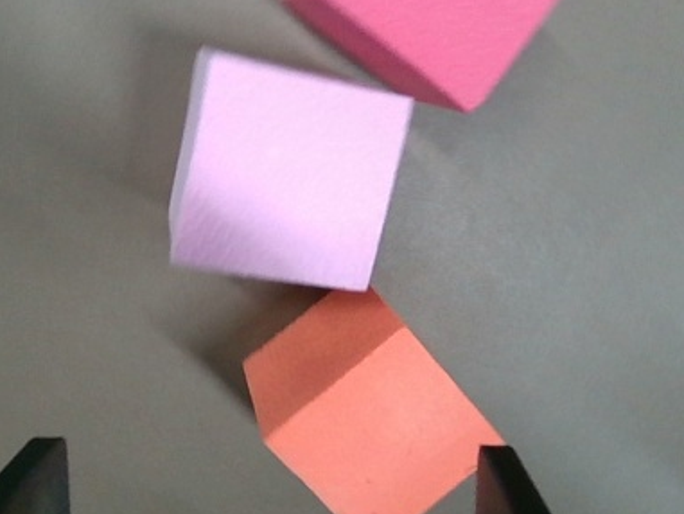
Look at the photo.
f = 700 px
If this photo were turned upside down, which would then appear lower in it: the light pink block located at (289,168) or the loose orange block located at (368,428)?
the light pink block
In top-left-origin pixel coordinates, is the y of the loose orange block located at (368,428) minus the y of the light pink block located at (289,168) positive or negative?
positive
